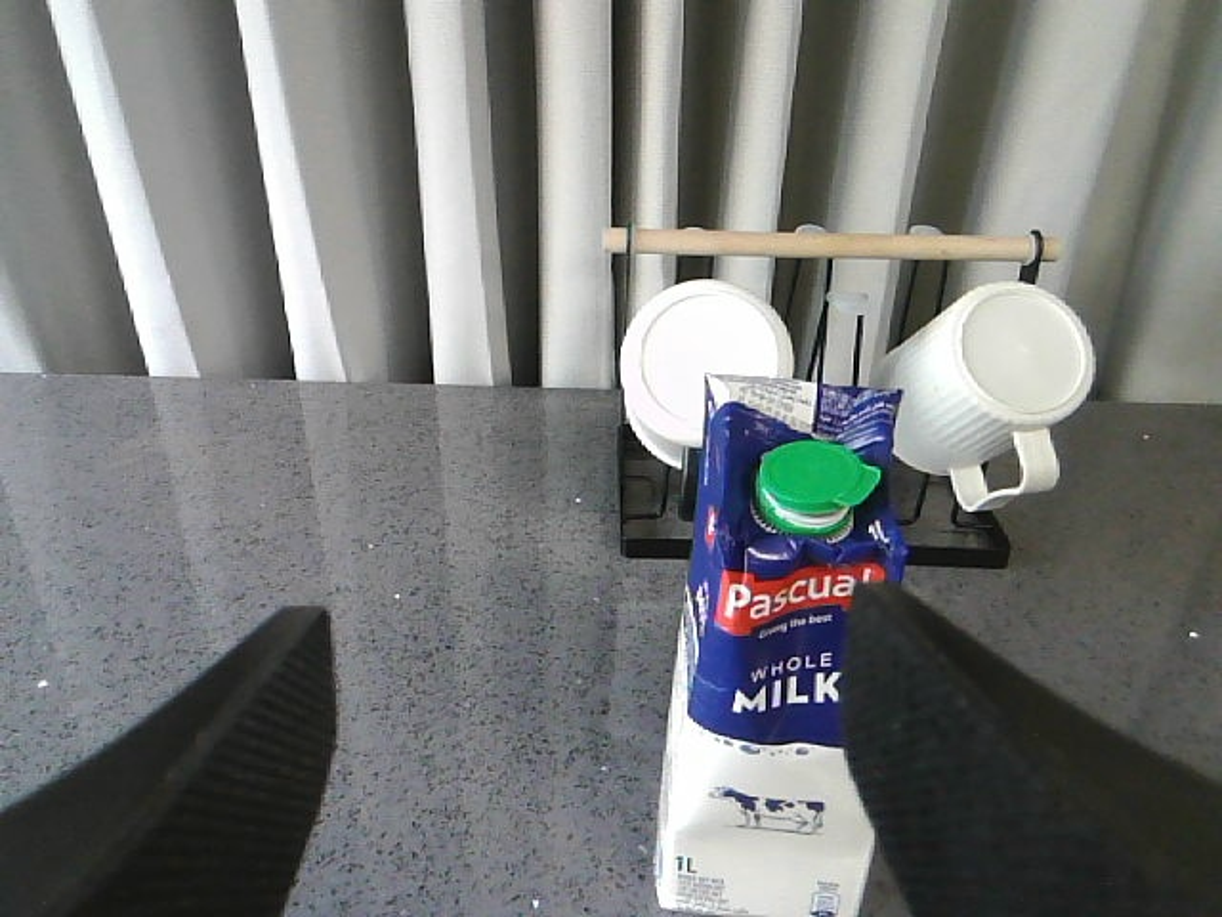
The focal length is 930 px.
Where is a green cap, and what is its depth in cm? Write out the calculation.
Pixel: (812, 482)
Endpoints: (759, 477), (864, 498)
Span in the image = √((864 − 759)² + (498 − 477)²) = 107 px
True span ≈ 3.0 cm
Depth = focal length × true span / span in the image = 930 × 3.0 / 107 = 26.1 cm
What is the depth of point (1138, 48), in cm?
59.9
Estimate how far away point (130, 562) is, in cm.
53.5
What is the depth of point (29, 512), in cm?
57.2
